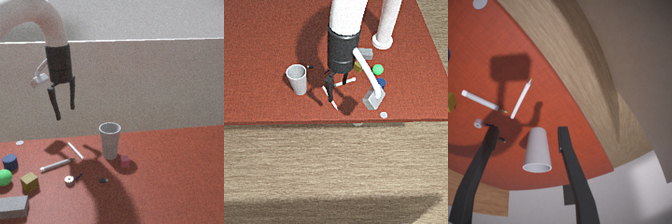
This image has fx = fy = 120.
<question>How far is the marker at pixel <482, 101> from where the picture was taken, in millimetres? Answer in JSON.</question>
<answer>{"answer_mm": 211}</answer>
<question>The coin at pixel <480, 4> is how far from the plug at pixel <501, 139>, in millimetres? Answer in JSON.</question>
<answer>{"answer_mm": 339}</answer>
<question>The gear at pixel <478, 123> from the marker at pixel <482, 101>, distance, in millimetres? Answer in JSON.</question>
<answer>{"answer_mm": 78}</answer>
